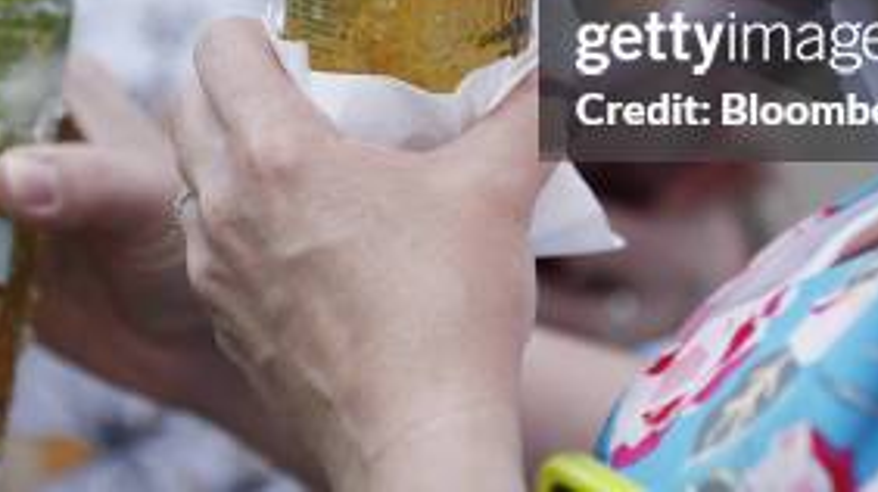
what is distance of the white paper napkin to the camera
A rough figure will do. ~104 cm
